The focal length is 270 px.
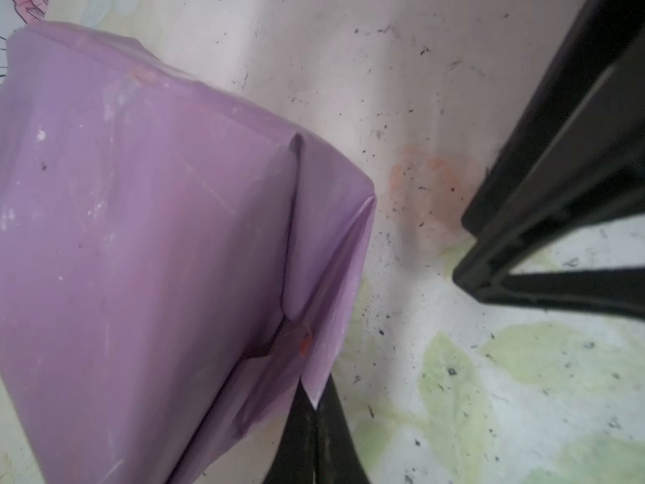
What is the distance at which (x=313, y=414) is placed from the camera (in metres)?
0.074

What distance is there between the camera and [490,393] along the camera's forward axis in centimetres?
12.0

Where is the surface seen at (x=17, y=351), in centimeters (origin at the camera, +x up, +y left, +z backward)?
(-3.9, 11.4, -10.1)

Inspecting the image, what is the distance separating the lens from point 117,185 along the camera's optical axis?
79 millimetres

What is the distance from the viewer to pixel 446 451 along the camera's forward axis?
0.124 metres

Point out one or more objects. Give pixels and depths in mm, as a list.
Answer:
- lilac paper (140, 251): 73 mm

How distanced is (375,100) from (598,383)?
0.485 ft

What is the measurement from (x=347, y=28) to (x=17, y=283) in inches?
7.50

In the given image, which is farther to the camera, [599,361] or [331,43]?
[331,43]

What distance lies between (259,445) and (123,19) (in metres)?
0.327

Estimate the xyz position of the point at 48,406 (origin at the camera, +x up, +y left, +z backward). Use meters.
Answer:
(-0.051, 0.091, -0.090)

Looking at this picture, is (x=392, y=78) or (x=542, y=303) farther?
(x=392, y=78)

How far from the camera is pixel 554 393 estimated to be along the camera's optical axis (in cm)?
11.2

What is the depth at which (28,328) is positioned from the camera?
9.8 cm

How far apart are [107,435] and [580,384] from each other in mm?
164

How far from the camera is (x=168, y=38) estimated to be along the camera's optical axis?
0.205 metres

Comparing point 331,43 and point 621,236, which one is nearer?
point 621,236

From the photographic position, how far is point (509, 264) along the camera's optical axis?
77mm
